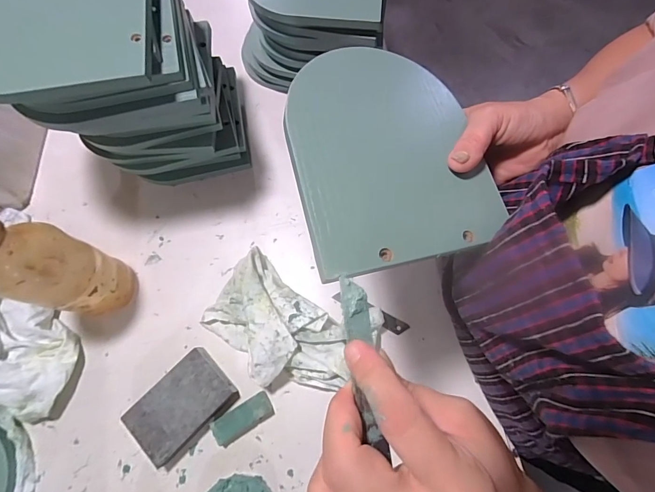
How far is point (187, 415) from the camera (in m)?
0.389
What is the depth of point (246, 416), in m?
0.397
